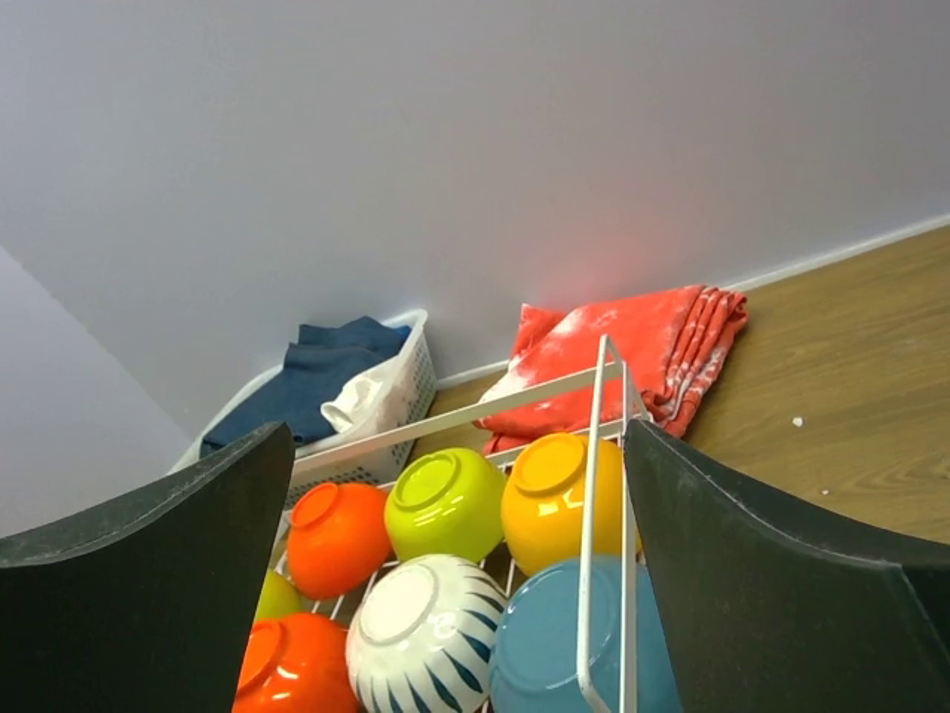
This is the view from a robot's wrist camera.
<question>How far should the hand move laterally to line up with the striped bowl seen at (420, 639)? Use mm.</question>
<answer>27 millimetres to the left.</answer>
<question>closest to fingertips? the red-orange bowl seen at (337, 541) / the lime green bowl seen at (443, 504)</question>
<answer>That would be the lime green bowl.</answer>
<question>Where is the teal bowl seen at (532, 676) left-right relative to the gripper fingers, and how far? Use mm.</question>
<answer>I'd say 31 millimetres to the right.</answer>
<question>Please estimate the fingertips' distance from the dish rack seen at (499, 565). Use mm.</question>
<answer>Looks like 360 millimetres.</answer>
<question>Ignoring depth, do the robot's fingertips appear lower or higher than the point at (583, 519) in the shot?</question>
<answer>In the shot, the robot's fingertips appear higher than the point at (583, 519).</answer>
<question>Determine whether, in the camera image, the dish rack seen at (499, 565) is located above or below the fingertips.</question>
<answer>In the camera image, the dish rack seen at (499, 565) is below the fingertips.</answer>
